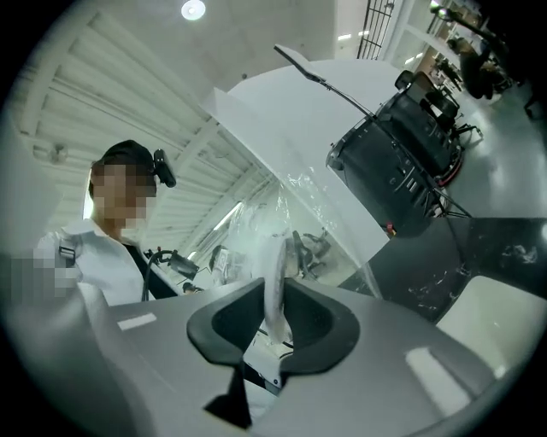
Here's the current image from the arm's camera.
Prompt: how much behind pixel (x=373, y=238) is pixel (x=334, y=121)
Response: About 41.3 cm.

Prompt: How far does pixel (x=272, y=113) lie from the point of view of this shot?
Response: About 115.7 cm.

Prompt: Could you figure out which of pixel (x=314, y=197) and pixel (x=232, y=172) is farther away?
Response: Pixel (x=232, y=172).

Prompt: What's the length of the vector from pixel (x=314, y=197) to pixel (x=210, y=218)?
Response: About 323.7 cm.

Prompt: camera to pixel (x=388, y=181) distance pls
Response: About 72.1 cm.

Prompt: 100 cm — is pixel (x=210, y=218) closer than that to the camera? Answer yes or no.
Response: No.

